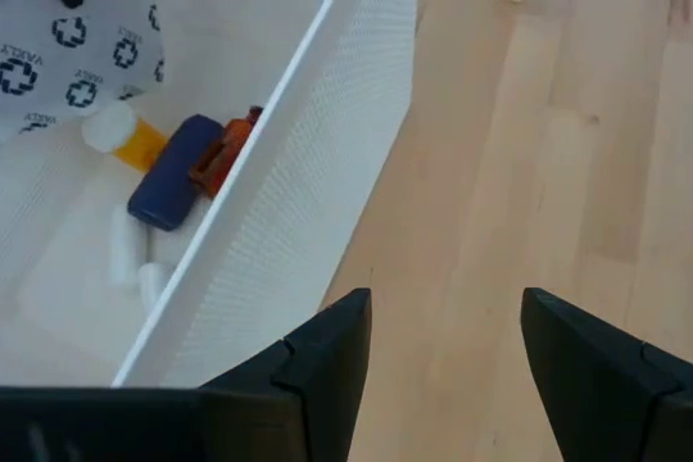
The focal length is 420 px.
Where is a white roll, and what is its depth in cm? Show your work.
Pixel: (128, 230)
Edges: (111, 245), (147, 247)
Apparent size = √((147 - 111)² + (247 - 245)²) = 36 px
Real size ≈ 3.2 cm
Distance from the camera = focal length · real size / apparent size = 420 · 3.2 / 36 = 37.3 cm
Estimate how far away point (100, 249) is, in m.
0.366
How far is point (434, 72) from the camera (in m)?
0.411
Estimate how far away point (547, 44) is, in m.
0.410
